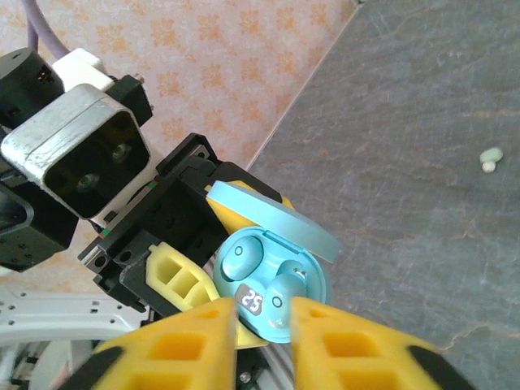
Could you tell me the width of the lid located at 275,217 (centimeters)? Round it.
1
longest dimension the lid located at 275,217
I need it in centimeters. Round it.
6
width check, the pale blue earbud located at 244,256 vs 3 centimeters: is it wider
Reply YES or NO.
NO
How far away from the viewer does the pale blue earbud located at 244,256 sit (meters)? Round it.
0.14
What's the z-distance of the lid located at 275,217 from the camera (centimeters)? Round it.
13
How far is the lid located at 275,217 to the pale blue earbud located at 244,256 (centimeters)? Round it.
3
